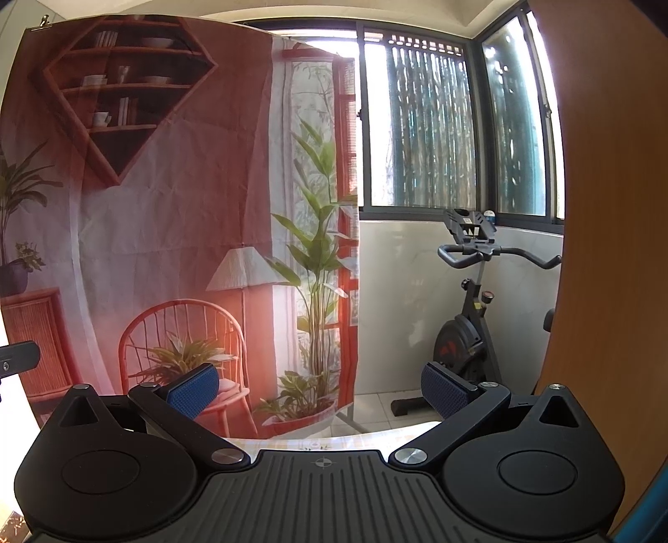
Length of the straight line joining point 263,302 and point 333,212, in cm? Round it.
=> 40cm
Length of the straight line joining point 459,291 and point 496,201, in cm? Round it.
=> 59cm
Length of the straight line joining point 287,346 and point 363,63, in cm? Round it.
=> 161cm
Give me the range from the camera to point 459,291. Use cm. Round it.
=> 159cm
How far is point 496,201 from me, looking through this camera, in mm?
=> 1558mm
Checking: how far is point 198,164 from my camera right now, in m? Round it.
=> 0.77m
